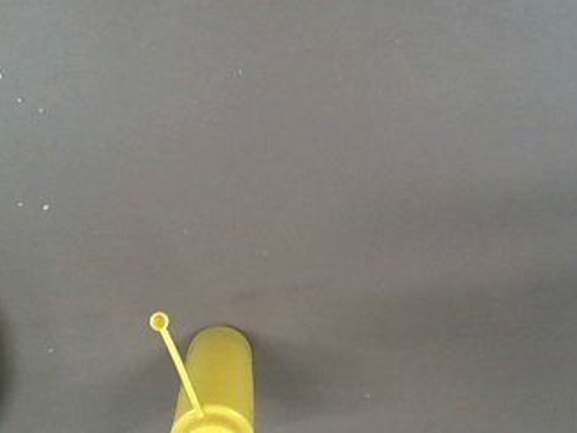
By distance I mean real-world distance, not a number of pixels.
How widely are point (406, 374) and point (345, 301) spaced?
0.076m

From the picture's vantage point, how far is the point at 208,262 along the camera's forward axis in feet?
1.662

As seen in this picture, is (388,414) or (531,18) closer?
(531,18)

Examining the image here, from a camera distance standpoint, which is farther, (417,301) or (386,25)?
(417,301)

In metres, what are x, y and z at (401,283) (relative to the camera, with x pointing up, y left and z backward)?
(-0.050, -0.084, -0.517)

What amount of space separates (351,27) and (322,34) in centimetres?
2.1

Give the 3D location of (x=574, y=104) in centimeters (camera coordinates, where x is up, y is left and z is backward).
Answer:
(8.2, -20.9, -50.3)

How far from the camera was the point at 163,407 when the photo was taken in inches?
20.62

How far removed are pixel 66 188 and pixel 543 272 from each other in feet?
1.175

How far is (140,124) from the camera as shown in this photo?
48.7 cm

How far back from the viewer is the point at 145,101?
19.09 inches

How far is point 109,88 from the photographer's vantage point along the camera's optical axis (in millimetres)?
482

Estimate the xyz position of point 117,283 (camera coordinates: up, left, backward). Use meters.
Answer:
(-0.049, 0.125, -0.506)

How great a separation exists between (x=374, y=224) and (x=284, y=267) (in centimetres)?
7.3

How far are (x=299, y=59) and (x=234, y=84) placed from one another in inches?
1.91

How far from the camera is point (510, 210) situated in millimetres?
513

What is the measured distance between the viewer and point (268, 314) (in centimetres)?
51.6

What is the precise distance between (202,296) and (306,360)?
9.2 cm

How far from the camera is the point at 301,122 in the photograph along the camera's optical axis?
49.3cm

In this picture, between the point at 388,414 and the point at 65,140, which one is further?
the point at 388,414

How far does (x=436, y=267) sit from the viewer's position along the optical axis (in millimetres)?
517
